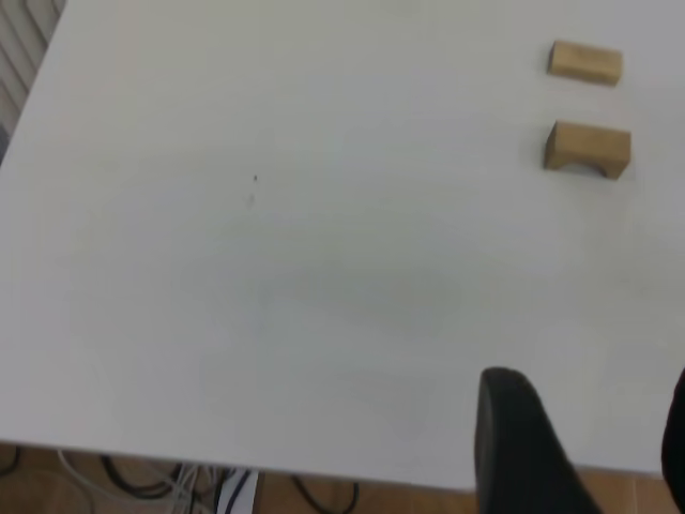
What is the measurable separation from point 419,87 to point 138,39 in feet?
0.872

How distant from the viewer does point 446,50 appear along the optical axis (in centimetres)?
62.0

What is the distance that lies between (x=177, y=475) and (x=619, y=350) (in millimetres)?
976

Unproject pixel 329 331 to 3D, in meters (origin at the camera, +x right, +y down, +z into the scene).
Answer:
(-0.015, 0.050, 0.490)

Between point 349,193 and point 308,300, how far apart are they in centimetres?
10.3

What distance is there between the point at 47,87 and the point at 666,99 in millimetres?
555

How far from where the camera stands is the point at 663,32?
63.6cm

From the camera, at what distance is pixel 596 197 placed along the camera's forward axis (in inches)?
21.62

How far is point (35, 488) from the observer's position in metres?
1.259

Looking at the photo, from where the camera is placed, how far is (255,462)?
1.468 feet

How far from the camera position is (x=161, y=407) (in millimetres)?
462

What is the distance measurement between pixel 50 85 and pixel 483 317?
430 mm

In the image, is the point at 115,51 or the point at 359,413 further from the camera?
the point at 115,51

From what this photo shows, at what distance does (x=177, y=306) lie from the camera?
0.497m

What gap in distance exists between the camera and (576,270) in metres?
0.518

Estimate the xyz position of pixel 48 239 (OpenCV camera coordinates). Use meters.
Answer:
(-0.237, -0.020, 0.521)

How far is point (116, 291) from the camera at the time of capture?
50.2 centimetres

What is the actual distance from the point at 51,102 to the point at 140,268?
0.627 ft

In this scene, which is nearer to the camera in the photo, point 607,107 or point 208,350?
point 208,350

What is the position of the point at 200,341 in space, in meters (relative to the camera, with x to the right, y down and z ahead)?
(-0.110, 0.056, 0.485)

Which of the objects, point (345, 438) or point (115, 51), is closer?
point (345, 438)
